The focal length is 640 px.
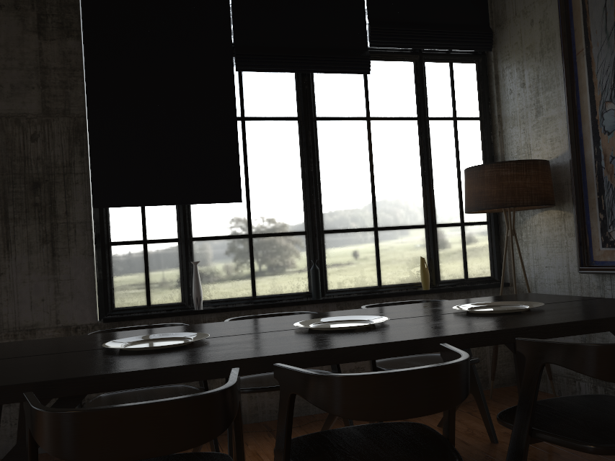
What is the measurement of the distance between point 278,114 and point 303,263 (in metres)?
1.35

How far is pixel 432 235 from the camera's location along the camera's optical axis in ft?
19.9

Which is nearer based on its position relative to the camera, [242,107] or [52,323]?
[52,323]

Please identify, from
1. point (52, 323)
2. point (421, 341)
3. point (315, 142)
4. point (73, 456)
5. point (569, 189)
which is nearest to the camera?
point (73, 456)

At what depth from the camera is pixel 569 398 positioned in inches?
124

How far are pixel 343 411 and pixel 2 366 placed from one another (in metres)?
1.61

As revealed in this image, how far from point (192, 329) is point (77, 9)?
299 cm

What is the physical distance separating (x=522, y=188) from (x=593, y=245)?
0.72 meters

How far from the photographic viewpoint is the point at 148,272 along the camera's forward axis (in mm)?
5343

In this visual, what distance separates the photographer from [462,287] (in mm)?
6000

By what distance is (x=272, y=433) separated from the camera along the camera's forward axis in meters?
5.05

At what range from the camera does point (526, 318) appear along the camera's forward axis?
10.7 feet

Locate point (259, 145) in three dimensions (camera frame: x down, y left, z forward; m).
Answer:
(-0.76, 0.43, 5.67)

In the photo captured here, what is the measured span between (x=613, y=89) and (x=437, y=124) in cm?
175

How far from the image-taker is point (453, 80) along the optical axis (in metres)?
6.26

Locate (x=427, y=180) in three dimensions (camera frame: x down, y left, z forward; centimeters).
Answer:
(-48, -115, 609)

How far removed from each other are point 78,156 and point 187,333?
238 cm

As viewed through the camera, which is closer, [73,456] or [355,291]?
[73,456]

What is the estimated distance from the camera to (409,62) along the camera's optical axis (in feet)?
20.1

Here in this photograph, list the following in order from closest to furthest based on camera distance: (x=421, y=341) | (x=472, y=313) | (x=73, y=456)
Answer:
(x=73, y=456), (x=421, y=341), (x=472, y=313)

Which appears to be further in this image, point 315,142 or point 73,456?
point 315,142

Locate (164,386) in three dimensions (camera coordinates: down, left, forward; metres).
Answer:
(1.06, 0.98, 4.34)

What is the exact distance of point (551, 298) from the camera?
14.0 ft
